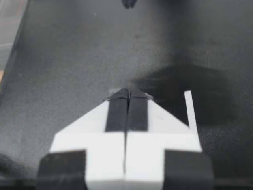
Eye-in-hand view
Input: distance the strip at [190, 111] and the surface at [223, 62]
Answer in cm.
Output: approx 9.7 cm
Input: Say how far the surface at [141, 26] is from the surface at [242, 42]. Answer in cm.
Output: Estimated: 17.3 cm.
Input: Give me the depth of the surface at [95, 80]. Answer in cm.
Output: About 42.2 cm from the camera.
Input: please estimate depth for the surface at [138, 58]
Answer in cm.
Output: It's 42.8 cm away.
